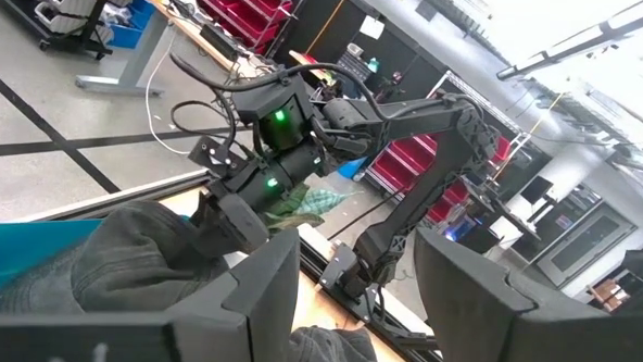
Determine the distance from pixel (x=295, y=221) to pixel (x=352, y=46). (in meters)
4.749 m.
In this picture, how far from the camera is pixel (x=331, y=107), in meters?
0.428 m.
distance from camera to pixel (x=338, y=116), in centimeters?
41.3 cm.
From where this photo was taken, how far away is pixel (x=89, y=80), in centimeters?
246.6 cm.
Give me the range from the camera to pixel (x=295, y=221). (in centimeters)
45.4 cm.
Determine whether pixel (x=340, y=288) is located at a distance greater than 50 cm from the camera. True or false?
True.
